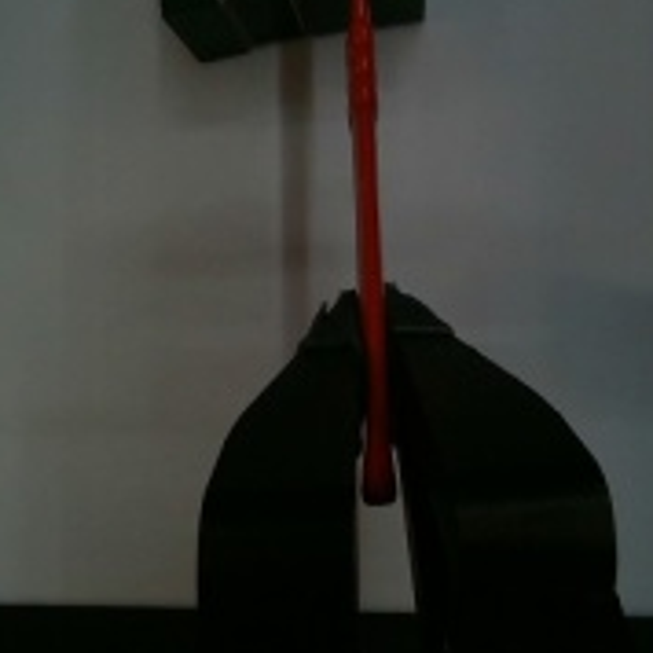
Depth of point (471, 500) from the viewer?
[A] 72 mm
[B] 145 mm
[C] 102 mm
[A]
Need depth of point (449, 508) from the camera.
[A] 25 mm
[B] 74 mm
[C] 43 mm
[B]
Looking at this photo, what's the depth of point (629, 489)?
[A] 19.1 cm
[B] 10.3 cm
[A]
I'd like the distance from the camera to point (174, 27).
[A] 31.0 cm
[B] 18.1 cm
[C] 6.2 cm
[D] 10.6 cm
[B]
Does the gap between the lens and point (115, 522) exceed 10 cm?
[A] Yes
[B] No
[A]
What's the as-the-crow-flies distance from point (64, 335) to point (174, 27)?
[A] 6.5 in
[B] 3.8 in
[B]
